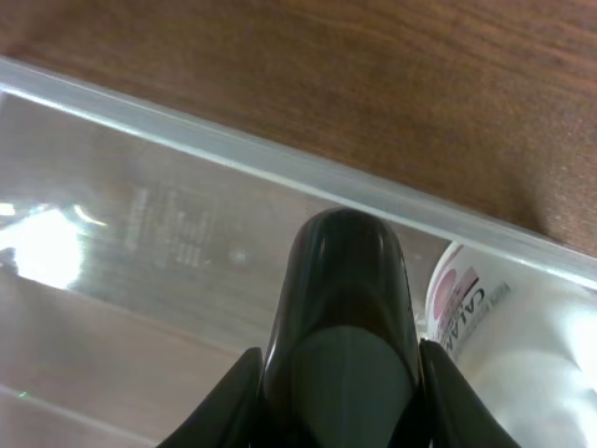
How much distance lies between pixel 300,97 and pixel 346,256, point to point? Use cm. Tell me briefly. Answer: Straight-line distance, pixel 300,97 to pixel 346,256: 11.0 centimeters.
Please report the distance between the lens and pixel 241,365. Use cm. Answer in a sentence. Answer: From the viewpoint of this photo, pixel 241,365 is 8.3 centimeters away.
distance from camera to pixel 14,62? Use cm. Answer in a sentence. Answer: The distance between the lens and pixel 14,62 is 20.3 centimeters.
